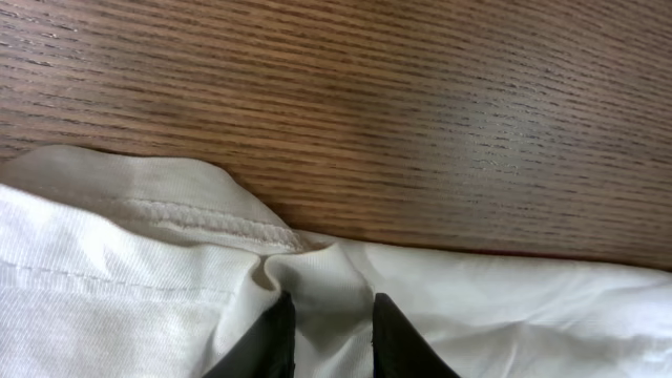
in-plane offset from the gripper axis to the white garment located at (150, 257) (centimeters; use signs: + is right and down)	-5, -2
